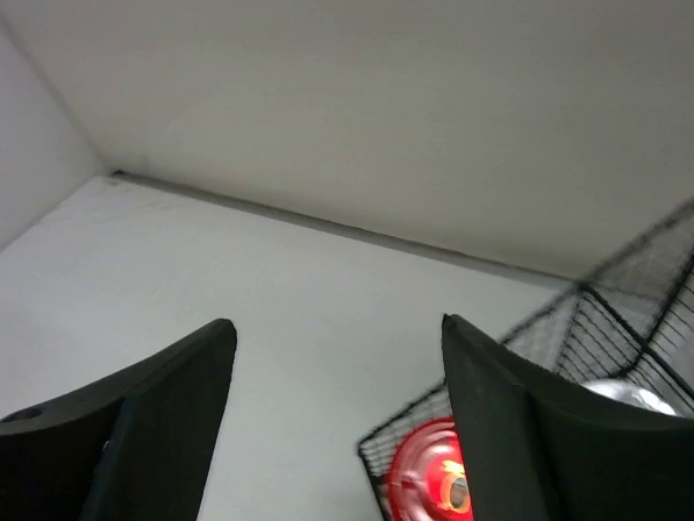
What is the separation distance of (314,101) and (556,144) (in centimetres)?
24.2

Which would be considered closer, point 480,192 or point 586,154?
point 586,154

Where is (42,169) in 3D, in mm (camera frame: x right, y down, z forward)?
(-476, -143, 720)

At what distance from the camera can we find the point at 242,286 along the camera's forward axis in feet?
1.802

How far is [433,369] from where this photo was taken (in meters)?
0.433

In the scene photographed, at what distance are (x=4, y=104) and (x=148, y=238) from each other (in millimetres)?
284

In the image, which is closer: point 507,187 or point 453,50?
point 453,50

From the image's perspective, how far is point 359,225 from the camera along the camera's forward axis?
0.591 metres

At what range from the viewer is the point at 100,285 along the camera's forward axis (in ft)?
1.953

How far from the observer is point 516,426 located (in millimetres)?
83

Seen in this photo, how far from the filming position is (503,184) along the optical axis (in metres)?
0.446

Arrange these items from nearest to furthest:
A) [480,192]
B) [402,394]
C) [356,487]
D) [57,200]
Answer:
[356,487]
[402,394]
[480,192]
[57,200]

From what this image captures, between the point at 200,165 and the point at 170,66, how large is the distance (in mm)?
152

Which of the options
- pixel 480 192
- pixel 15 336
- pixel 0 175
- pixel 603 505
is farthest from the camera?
pixel 0 175

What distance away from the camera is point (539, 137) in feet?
1.292

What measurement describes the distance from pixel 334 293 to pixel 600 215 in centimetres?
27.9

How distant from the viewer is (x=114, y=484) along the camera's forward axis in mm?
76

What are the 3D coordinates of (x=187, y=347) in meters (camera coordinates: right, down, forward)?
(-0.040, 0.022, 0.115)

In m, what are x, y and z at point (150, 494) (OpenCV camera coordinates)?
(-0.038, 0.046, 0.089)

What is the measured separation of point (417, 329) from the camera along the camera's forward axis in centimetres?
46.7

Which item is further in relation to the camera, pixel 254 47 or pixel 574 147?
pixel 254 47

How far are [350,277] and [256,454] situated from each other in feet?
0.702

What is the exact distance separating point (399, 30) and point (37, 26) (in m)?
0.515
